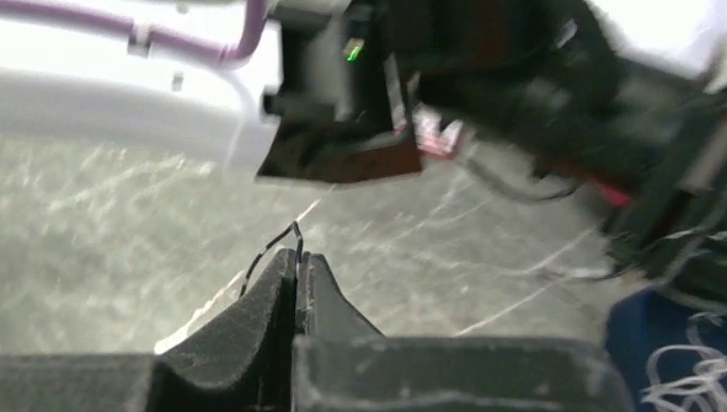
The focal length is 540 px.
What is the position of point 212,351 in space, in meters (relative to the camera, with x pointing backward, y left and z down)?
(-0.076, 0.022, 0.021)

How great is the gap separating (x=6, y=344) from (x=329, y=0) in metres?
0.504

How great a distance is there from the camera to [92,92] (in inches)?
7.70

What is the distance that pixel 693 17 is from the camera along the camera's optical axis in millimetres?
461

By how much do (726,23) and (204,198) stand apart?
0.485 meters

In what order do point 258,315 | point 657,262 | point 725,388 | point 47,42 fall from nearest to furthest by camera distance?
point 258,315 < point 47,42 < point 657,262 < point 725,388

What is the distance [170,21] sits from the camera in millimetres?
204

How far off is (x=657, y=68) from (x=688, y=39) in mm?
301

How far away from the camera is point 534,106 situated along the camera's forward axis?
224 mm

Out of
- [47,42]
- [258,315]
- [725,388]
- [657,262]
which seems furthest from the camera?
[725,388]

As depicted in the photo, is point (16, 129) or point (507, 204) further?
point (507, 204)

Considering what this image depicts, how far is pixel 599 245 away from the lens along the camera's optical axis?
0.522m

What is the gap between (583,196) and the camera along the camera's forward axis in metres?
0.543

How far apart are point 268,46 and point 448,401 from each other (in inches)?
8.48

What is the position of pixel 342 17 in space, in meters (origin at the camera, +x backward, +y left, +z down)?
(-0.248, 0.010, -0.088)

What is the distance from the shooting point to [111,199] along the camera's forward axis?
0.531 m

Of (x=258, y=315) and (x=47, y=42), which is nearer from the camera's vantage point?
(x=258, y=315)

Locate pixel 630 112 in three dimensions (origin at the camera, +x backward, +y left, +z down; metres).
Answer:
(-0.214, -0.103, -0.036)

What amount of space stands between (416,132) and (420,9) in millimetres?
63

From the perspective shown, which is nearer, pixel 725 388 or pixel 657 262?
pixel 657 262

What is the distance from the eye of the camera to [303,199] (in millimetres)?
535

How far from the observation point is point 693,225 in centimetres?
21.1

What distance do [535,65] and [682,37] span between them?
33.5 centimetres
